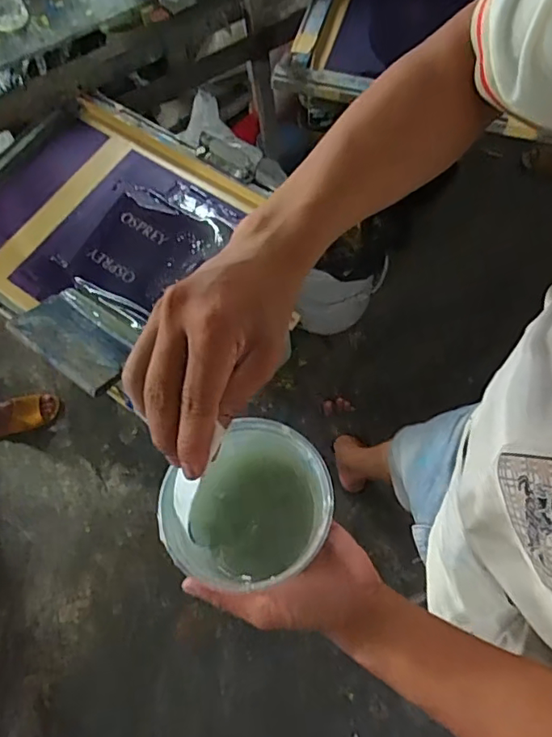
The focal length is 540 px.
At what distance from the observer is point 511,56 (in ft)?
1.047

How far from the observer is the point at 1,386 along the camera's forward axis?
1.561 meters

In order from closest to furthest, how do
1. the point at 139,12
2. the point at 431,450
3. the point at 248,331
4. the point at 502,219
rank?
the point at 248,331 < the point at 431,450 < the point at 139,12 < the point at 502,219

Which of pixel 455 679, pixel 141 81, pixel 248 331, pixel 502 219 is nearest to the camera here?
pixel 248 331

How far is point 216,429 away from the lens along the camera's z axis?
0.292m

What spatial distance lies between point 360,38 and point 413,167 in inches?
30.54

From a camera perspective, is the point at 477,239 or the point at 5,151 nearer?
the point at 5,151

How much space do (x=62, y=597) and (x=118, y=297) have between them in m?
0.848

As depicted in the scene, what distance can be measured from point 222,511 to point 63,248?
60.7 centimetres

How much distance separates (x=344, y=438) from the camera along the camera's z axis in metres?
1.315

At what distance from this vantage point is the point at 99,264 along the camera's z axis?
837 mm

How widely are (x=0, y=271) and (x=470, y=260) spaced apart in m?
1.058

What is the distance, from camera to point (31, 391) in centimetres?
155.6

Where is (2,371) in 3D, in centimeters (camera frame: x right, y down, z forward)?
(-80.9, 0.8, 157.4)

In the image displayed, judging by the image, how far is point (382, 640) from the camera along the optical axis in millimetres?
373

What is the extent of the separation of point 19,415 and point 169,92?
92.2cm

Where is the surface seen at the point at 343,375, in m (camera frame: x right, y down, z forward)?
(0.182, 0.017, 1.440)

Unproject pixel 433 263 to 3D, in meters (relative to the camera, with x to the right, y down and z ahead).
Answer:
(0.395, -0.265, 1.341)

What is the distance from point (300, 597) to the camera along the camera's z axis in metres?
0.377

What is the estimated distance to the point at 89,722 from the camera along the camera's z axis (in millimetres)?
1224

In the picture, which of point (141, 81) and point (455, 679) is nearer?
point (455, 679)

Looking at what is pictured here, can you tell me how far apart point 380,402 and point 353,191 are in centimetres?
113.9

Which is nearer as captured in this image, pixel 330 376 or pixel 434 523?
pixel 434 523
